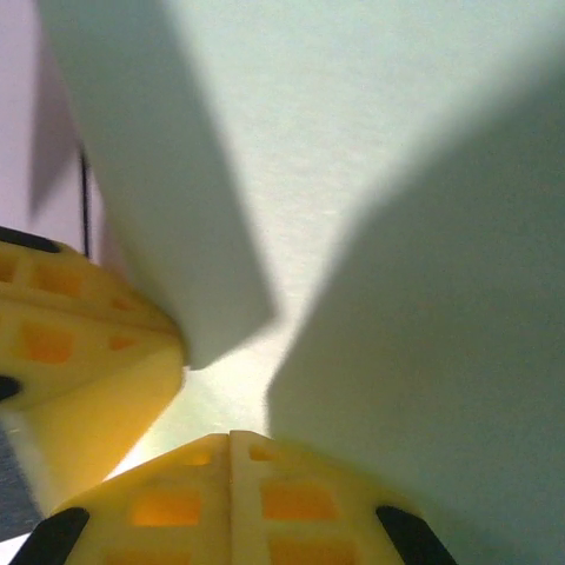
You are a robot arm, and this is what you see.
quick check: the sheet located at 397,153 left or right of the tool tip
right
